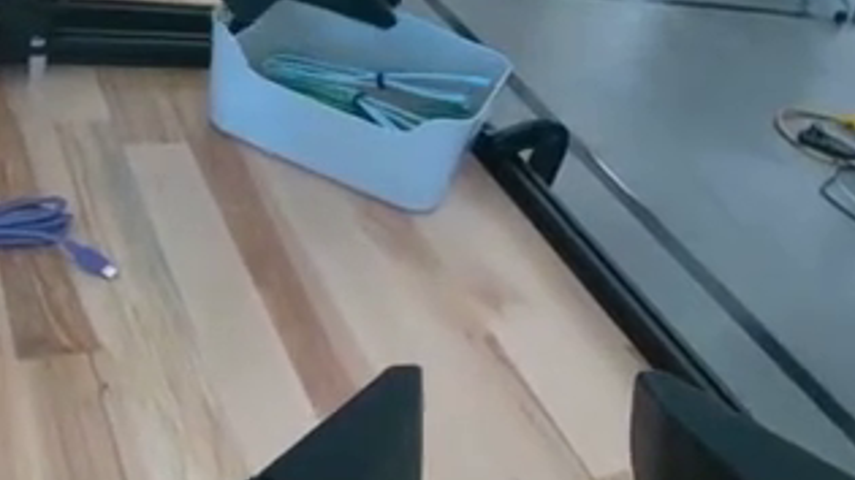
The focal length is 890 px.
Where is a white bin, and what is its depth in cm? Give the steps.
Pixel: (386, 164)
Edge pixels: (215, 30), (472, 139)
Span in pixels = √((472 − 215)² + (139 − 30)²) = 279 px
Physical span ≈ 18.8 cm
Depth = focal length × physical span / span in pixels = 890 × 18.8 / 279 = 60.0 cm
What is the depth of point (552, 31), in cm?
362.7
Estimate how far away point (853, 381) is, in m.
2.255
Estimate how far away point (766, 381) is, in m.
2.142
